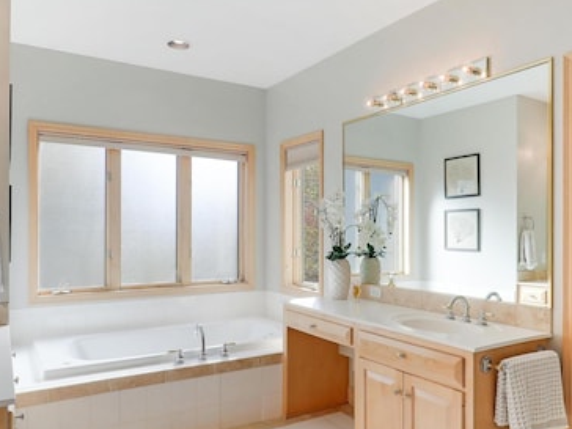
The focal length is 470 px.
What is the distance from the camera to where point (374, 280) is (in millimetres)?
3233

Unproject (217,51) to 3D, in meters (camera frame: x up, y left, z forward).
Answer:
(1.22, 0.51, 3.54)

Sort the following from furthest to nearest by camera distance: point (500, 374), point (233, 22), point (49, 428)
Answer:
point (233, 22) > point (49, 428) > point (500, 374)

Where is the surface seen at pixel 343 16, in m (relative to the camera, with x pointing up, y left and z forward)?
(1.25, -0.37, 2.98)

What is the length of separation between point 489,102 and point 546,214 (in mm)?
682

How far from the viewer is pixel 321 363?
11.0ft

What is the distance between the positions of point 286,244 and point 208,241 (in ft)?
2.43

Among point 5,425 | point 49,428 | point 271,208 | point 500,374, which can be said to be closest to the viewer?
point 5,425

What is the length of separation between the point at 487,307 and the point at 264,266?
7.69 ft

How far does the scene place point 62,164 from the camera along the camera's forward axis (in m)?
3.69

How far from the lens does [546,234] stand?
2.18 m

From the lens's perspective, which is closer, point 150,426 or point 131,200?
point 150,426

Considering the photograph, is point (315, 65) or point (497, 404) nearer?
point (497, 404)

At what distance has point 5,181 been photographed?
2391 millimetres

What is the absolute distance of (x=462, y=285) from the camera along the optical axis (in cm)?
261

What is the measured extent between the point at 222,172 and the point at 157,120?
75 cm

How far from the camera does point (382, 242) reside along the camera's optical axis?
3.21 metres

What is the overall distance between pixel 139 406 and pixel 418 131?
240 centimetres

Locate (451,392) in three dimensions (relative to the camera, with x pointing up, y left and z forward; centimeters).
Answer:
(-78, -73, 201)

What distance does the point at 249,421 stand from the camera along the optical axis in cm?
313

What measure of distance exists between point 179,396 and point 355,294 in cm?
138

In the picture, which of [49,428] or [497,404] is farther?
[49,428]

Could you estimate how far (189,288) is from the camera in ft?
13.4
